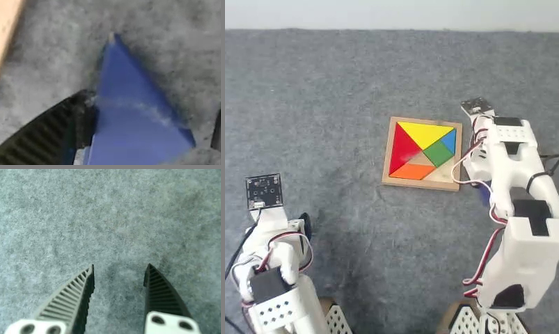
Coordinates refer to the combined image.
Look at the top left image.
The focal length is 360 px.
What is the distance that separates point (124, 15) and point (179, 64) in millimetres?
24

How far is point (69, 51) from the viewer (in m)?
0.12

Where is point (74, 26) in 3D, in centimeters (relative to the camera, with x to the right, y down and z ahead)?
(-1.1, -1.7, 11.1)

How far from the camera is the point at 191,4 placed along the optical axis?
10.4 centimetres

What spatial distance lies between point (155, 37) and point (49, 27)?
0.03 m

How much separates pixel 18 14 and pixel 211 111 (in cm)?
7.2

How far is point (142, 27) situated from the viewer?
0.360ft

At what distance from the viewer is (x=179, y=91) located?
0.12 metres

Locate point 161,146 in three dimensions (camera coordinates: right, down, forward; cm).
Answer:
(1.8, 2.2, 13.1)

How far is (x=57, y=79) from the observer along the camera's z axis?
12.2 centimetres

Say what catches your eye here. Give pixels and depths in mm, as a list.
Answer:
- dark blue triangle (126, 121): 126 mm

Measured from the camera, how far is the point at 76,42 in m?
0.11

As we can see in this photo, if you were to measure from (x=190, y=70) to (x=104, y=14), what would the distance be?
0.03m

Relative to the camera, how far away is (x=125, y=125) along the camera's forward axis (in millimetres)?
126

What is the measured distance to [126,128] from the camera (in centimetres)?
12.7
